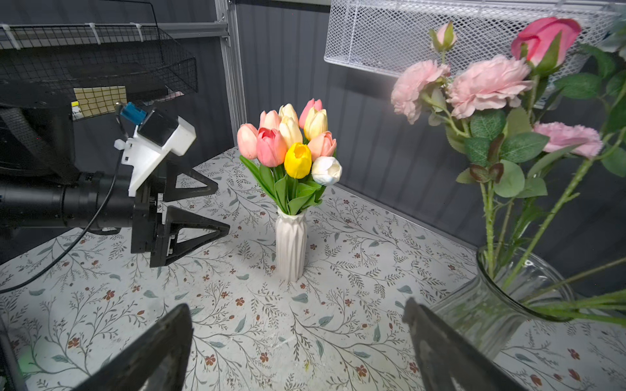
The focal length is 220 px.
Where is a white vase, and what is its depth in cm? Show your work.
Position in the image: (290, 224)
Edge pixels: (275, 245), (305, 245)
Span in pixels = 305 − 275 = 30 px
Physical span ≈ 5.5 cm
Distance from the camera = focal length × physical span ÷ span in pixels = 220 × 5.5 ÷ 30 = 40.3 cm
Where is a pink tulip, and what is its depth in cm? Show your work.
Position in the image: (270, 141)
Edge pixels: (256, 147), (287, 148)
Span in pixels = √((287 − 256)² + (148 − 147)²) = 31 px
Physical span ≈ 3.5 cm
Distance from the camera = focal length × physical span ÷ span in pixels = 220 × 3.5 ÷ 31 = 24.8 cm
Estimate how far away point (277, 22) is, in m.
0.615
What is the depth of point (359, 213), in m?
0.641
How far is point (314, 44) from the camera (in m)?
0.583
